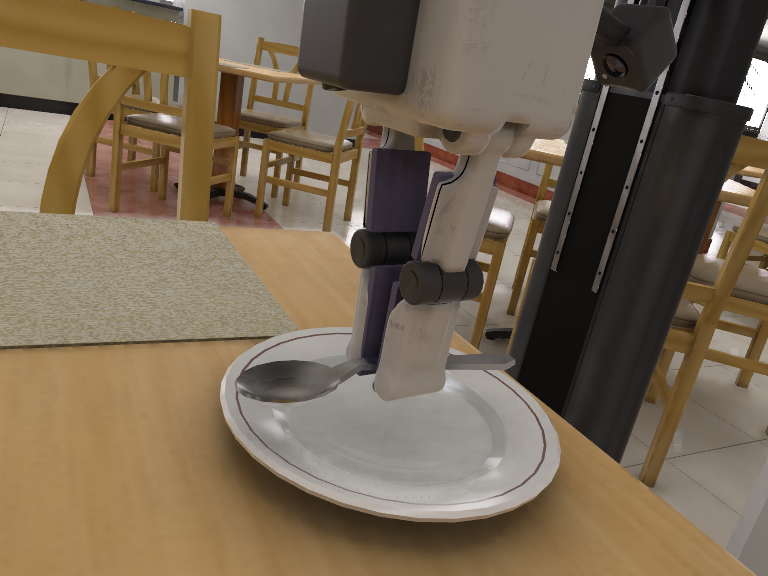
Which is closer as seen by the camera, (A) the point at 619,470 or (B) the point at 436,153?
(A) the point at 619,470

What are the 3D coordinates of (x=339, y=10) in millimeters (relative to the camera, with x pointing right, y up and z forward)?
(-12, 74, 165)

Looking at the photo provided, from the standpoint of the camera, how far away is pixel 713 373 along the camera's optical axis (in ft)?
8.142

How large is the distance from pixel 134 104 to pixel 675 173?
259.9cm

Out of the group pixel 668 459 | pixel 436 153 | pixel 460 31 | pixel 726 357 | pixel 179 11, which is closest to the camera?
pixel 460 31

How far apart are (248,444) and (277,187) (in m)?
3.771

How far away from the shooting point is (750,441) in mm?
1986

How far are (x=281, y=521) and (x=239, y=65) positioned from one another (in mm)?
3458

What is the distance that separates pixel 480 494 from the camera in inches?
8.48

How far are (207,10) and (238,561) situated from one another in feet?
19.861

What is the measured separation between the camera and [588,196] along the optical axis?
34.41 inches

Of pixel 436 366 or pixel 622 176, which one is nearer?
pixel 436 366

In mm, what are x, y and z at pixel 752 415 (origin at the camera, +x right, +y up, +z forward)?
(1287, -445, 2175)

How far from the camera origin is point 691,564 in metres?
0.225

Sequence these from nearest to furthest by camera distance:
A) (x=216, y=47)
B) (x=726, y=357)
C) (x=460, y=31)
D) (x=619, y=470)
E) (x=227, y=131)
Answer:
(x=460, y=31) → (x=619, y=470) → (x=216, y=47) → (x=726, y=357) → (x=227, y=131)

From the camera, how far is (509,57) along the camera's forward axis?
0.167m

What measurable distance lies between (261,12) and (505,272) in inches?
151.25

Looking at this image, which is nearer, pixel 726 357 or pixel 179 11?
pixel 726 357

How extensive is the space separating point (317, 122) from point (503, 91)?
20.994ft

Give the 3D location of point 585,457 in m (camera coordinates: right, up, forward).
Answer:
(0.091, -0.076, 0.280)

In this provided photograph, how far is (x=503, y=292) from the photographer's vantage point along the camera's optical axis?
2.957 metres

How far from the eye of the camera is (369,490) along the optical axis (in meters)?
0.207

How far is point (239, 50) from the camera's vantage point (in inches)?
225.37
